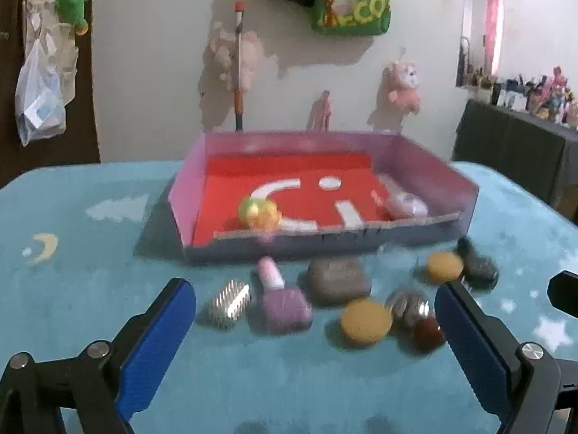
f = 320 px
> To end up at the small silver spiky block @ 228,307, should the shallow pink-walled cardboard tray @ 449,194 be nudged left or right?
Left.
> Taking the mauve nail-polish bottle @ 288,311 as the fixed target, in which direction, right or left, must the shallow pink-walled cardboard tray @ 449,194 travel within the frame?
Left.
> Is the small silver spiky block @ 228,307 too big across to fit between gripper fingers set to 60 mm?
No.
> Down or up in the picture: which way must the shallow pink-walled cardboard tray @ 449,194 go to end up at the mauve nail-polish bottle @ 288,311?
Down.
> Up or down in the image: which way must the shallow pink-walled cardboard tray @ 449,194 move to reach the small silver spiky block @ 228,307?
Down.
